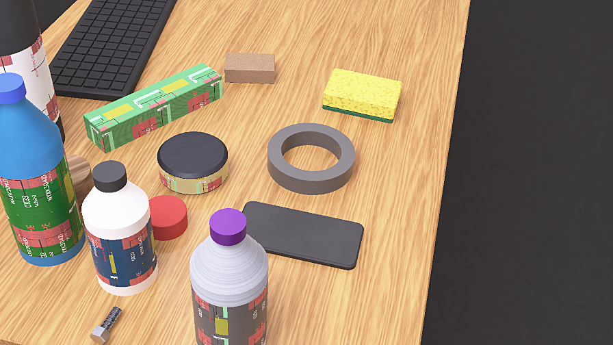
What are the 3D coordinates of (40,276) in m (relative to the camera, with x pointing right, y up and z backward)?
(-0.279, -0.109, -0.706)

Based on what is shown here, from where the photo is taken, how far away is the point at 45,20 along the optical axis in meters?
2.316

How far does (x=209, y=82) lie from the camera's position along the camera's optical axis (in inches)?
36.09

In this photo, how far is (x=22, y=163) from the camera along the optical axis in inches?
24.31

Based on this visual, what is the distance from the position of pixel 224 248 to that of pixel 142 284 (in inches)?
7.28

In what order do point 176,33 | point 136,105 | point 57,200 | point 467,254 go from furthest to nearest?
point 467,254 → point 176,33 → point 136,105 → point 57,200

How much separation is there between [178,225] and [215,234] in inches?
8.54

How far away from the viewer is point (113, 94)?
92.1 centimetres

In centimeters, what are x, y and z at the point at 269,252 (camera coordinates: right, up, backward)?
(-4.1, -8.8, -74.5)

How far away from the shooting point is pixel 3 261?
71.8 cm

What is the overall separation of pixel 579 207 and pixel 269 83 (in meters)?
1.150

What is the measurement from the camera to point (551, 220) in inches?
68.97

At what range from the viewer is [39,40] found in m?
0.759

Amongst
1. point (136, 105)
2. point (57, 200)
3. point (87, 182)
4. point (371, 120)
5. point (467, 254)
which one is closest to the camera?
point (57, 200)

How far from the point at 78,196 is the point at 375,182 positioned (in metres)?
0.354

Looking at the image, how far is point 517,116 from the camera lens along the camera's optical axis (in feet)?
6.802

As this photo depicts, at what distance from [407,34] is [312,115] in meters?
0.277

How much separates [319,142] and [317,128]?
2.0cm

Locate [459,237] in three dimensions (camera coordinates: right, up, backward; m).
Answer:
(0.383, -0.164, -1.688)

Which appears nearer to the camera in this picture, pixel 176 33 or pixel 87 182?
pixel 87 182

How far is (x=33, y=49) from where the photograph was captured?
75.0 cm

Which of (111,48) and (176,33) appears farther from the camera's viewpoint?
(176,33)

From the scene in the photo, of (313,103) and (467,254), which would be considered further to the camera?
(467,254)
